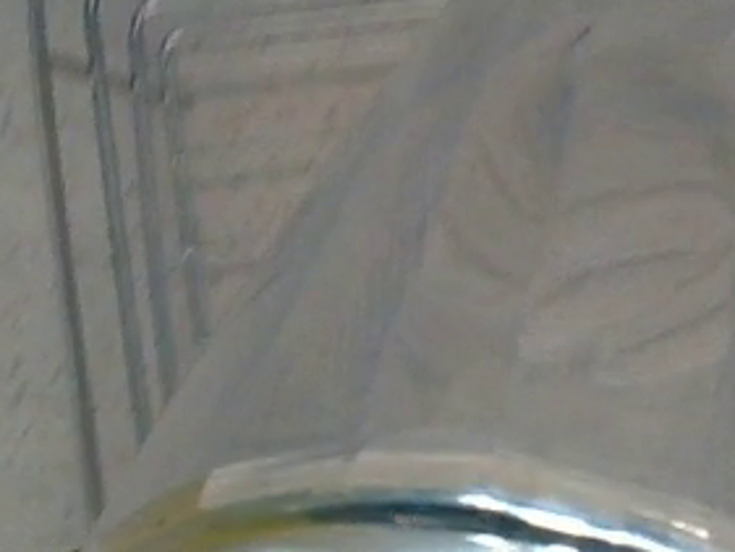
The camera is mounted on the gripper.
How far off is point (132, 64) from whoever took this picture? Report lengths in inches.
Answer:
14.3 inches
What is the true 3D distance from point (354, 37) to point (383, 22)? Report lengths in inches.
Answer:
0.5 inches
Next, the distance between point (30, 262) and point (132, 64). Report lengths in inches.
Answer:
3.0 inches
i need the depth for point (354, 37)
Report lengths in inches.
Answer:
14.3 inches
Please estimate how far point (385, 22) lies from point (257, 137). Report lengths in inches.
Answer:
2.4 inches
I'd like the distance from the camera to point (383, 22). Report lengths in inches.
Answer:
14.3 inches
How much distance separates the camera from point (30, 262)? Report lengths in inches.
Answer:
14.4 inches
